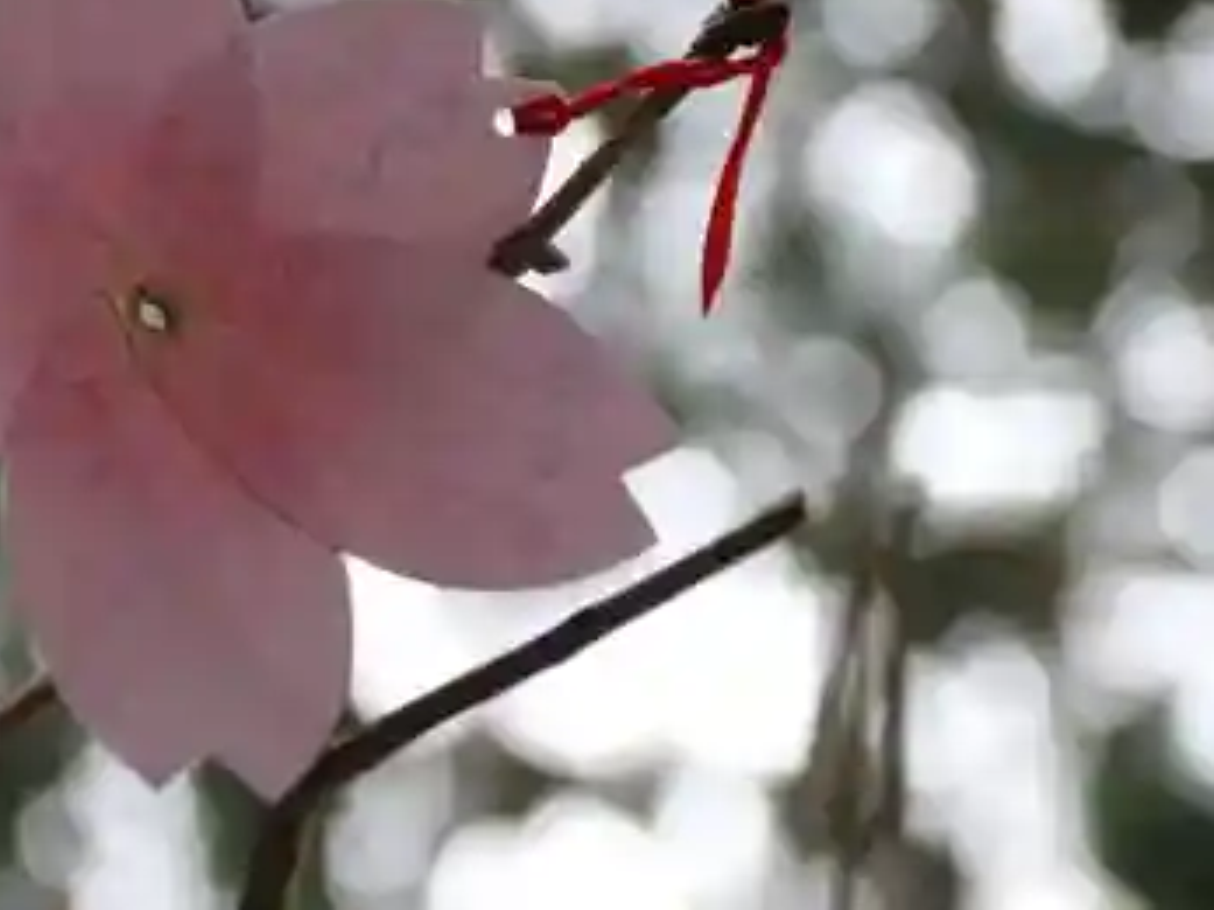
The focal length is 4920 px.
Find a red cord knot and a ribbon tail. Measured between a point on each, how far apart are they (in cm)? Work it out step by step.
Red cord knot: at (704, 68), depth ≈ 55.0 cm
Ribbon tail: at (729, 190), depth ≈ 56.3 cm
Gap across the image ≈ 1.4 cm
Depth gap = 56.3 - 55.0 = 1.3 cm
Distance = sqrt(gap across the image^2 + depth gap^2) = sqrt(1.4^2 + 1.3^2) = 1.9 cm
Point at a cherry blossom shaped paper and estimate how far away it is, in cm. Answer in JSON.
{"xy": [232, 309], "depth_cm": 51.9}
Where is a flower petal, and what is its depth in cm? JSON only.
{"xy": [418, 414], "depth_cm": 52.0}
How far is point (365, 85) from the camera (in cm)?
52.3
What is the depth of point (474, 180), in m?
0.53
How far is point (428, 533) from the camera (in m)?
0.52
